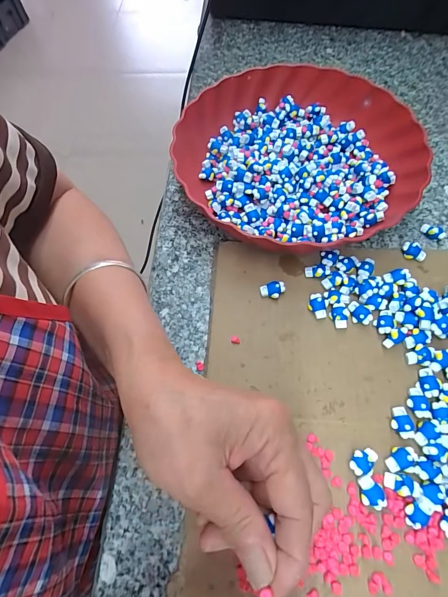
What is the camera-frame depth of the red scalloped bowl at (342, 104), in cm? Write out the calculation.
Opposite edges: (170, 158), (433, 158)
Real size across the view ≈ 27.7 cm
Size in the image = 433 - 170 = 263 px
Focal length ≈ 330 px
Distance from the camera = focal length * real size / size in the image = 330 * 27.7 / 263 = 34.8 cm
